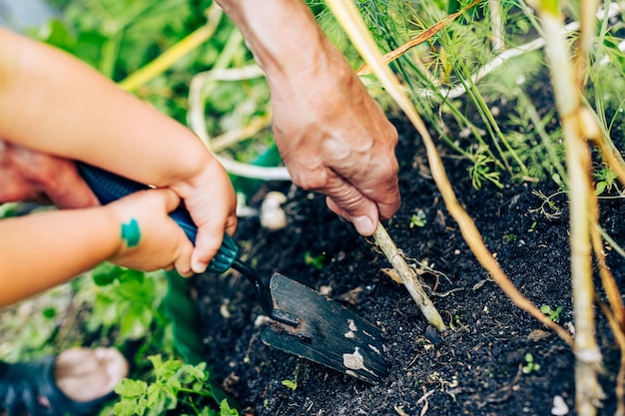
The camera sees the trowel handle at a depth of 20.9 inches.
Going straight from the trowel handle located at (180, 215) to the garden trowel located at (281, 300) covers 3.9 inches.
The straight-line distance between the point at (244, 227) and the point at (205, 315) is 4.1 inches.
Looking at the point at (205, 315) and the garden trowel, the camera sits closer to the garden trowel.
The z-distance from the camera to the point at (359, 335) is 23.0 inches.
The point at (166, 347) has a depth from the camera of 30.0 inches.
